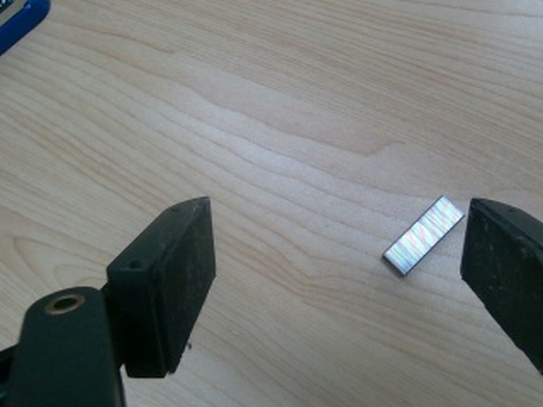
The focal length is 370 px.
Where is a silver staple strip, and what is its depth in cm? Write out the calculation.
Location: (443, 216)
Endpoints: (394, 264), (453, 205)
Apparent size = √((453 − 394)² + (264 − 205)²) = 83 px
Physical size ≈ 3.5 cm
Distance = focal length × physical size / apparent size = 370 × 3.5 / 83 = 15.6 cm
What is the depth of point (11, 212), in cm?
19.3
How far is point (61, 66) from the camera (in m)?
0.216
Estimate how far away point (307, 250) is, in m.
0.164
